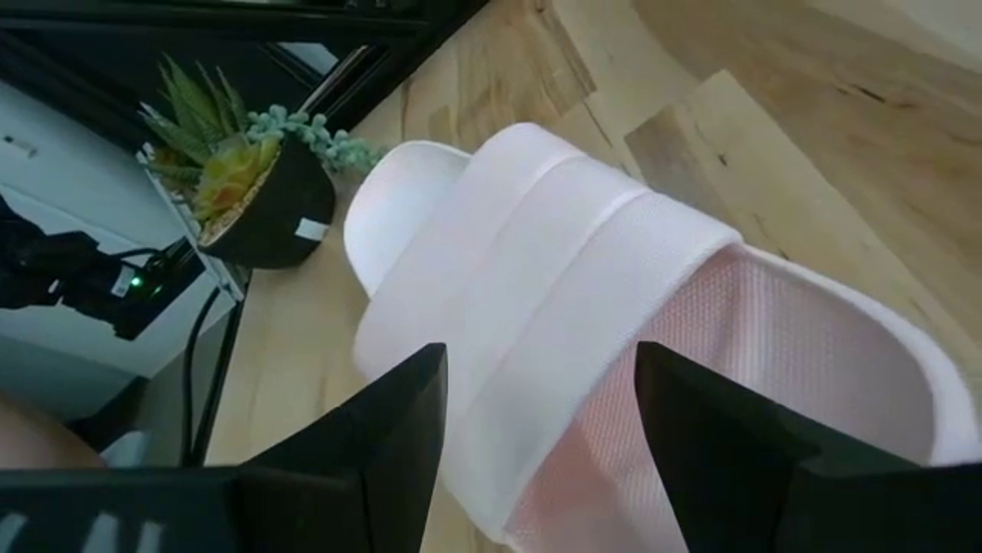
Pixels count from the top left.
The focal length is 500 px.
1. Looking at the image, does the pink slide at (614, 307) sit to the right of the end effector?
Yes
